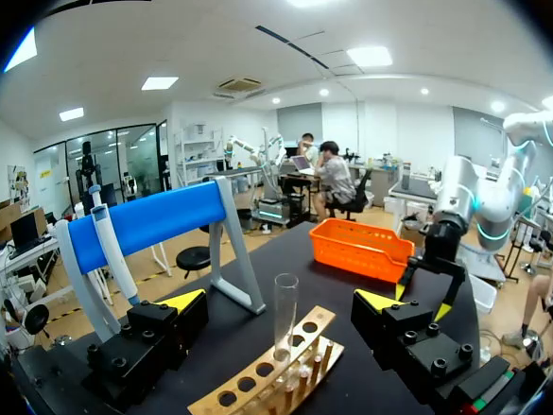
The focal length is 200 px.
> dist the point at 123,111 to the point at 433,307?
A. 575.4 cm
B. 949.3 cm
A.
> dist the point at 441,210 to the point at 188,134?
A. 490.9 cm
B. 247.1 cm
A.
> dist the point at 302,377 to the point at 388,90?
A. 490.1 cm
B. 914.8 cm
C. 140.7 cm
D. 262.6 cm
A.
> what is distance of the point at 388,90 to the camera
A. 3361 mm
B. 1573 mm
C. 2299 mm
A.
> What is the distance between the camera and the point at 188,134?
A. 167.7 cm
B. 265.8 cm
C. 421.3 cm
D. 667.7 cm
C.
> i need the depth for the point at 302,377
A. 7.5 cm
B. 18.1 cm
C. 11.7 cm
B.
